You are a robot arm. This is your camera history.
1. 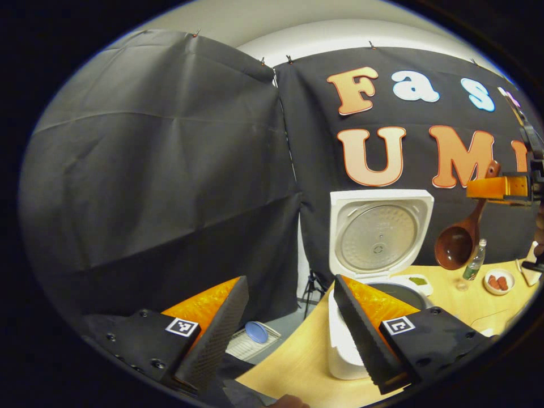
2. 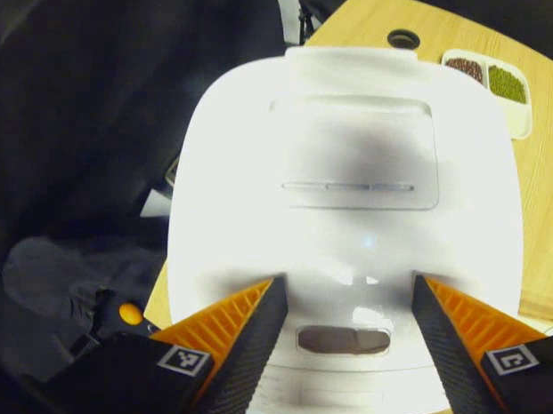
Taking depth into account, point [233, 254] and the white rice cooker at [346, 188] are 85 mm apart.
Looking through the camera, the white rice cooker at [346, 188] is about 167 mm away.
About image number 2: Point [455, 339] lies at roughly 87 mm from the camera.
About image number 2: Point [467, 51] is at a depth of 316 mm.
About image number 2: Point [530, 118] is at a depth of 274 mm.
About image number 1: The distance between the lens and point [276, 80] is 942 mm.
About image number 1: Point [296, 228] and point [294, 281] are 472 mm apart.
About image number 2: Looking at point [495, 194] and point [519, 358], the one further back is point [495, 194].
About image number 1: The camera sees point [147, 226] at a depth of 393 mm.
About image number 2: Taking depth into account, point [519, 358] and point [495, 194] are 129 mm apart.
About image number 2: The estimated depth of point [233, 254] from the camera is 177 mm.
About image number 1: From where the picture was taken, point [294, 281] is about 1174 mm away.
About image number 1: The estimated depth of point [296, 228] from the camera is 1072 mm.
